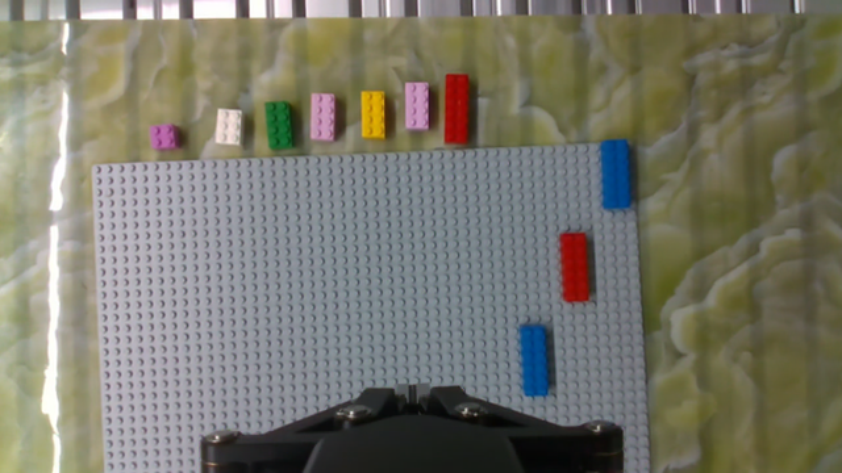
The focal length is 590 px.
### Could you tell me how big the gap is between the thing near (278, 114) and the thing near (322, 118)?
0.013 metres

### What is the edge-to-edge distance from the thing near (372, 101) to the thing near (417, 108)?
0.015 metres

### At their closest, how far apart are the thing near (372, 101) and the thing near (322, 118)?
0.018 metres

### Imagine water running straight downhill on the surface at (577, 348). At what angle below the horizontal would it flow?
1°

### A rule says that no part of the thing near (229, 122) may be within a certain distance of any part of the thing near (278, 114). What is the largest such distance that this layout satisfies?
0.016 metres

